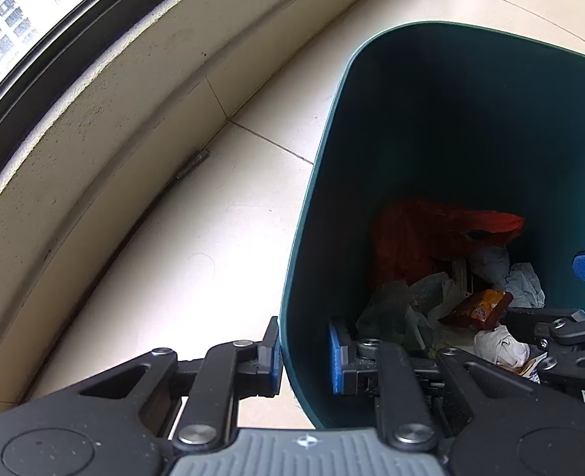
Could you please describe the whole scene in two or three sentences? A dark green open container stands on a pale tiled floor, with crumpled plastic, wrappers and a reddish item inside it. Black gripper parts reach in from the bottom and right edges of the photo, with one finger on either side of the container's near wall. A beige raised edge runs diagonally across the upper left.
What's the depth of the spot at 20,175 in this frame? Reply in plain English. Roughly 12.3 inches.
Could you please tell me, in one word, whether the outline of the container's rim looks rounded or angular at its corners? Rounded
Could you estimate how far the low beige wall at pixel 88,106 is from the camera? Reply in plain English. The depth is 13.7 inches.
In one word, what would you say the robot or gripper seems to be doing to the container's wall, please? Grasping
